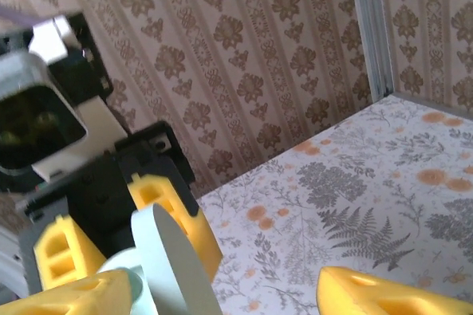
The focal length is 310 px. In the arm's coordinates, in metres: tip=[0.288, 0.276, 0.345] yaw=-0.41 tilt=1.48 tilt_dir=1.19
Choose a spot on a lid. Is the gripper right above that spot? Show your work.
Lid: at (179, 284)
Going straight down, the gripper lands: below the image
Offset right in the image ≈ -0.010 m
Offset up in the image ≈ -0.004 m
Image right, in the arm's axes = (cos(yaw), sin(yaw)) = (cos(-0.41), sin(-0.41)) = (0.917, -0.399)
Image up, in the arm's axes = (-sin(yaw), cos(yaw)) = (0.399, 0.917)
Move = offset right * image right + offset up * image up = -0.010 * (0.917, -0.399) + (-0.004) * (0.399, 0.917) = (-0.011, 0.000) m
Goal = tip + move = (0.288, 0.276) + (-0.011, 0.000) = (0.277, 0.276) m
Length of the move = sqrt((-0.011)^2 + 0.000^2) = 0.011 m
Lined up (within 0.02 m)? 0.011 < 0.02, so yes
